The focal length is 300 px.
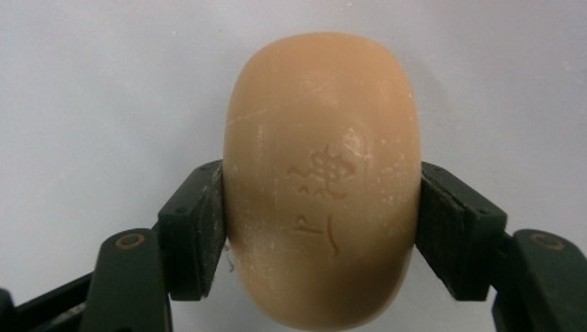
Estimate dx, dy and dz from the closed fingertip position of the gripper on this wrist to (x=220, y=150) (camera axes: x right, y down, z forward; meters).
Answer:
(-0.036, -0.014, 0.000)

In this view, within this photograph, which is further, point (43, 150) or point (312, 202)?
point (43, 150)

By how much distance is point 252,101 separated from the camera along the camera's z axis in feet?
0.24

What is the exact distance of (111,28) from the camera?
0.354 ft

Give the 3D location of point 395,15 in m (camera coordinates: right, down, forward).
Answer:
(0.034, -0.051, 0.100)

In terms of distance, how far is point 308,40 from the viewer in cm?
7.4

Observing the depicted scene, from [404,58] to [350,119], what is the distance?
50 millimetres

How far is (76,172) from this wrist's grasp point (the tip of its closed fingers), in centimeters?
9.5

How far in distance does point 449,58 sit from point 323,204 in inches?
2.83

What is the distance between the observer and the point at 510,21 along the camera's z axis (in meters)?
0.10

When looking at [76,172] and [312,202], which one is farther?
[76,172]

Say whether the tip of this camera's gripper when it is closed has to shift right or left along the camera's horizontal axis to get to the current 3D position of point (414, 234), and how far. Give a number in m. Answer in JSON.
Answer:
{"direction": "right", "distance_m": 0.024}

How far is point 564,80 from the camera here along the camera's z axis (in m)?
0.10

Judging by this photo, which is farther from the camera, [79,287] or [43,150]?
[43,150]

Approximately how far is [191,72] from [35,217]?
90 millimetres

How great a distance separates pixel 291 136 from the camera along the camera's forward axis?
68 millimetres

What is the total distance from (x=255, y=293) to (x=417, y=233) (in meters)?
0.05

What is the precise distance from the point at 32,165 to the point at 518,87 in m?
0.18

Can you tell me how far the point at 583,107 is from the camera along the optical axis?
0.10 meters

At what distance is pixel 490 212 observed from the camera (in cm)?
6.3

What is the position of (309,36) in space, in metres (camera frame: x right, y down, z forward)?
(0.004, -0.033, 0.075)

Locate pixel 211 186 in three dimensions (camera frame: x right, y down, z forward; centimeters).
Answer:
(-2.1, 0.5, 7.7)

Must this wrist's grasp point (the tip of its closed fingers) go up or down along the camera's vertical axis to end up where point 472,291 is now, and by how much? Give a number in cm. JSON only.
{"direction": "down", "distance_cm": 2.0}

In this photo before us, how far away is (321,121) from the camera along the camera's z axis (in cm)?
6.8

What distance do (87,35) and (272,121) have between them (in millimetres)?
89
